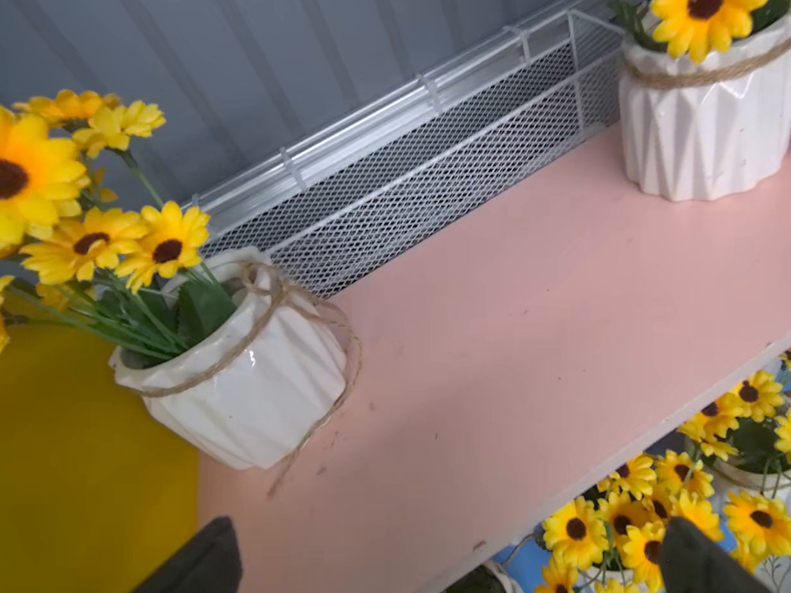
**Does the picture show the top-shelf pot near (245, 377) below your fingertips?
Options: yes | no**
no

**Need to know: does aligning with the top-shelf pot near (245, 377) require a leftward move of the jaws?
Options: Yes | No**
Yes

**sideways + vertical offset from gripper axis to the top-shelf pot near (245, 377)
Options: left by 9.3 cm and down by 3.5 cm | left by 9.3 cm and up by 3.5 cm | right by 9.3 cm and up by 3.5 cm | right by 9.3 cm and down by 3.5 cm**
left by 9.3 cm and down by 3.5 cm

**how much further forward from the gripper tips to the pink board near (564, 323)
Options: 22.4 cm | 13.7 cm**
13.7 cm

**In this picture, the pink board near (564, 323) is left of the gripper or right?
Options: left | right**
right

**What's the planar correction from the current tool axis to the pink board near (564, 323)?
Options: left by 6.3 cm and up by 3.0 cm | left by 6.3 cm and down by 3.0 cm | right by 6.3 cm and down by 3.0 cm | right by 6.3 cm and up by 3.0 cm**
right by 6.3 cm and down by 3.0 cm

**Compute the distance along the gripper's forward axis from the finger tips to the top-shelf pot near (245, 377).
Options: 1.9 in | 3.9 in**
3.9 in

